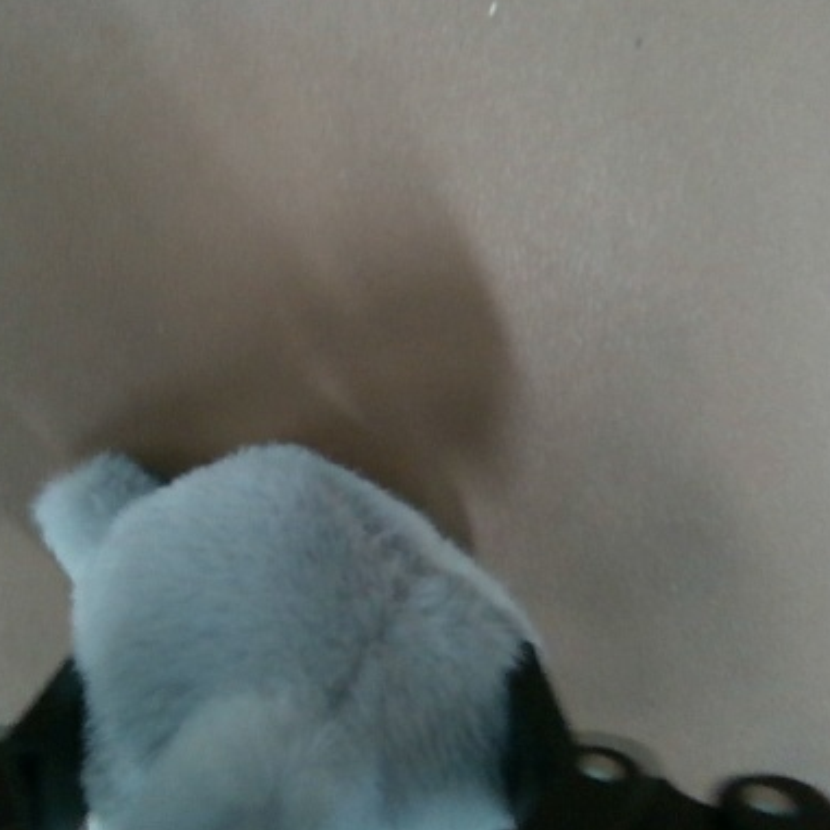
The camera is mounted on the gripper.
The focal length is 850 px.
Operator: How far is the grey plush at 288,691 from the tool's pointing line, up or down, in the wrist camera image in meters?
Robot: Moving 0.022 metres up aligns it.
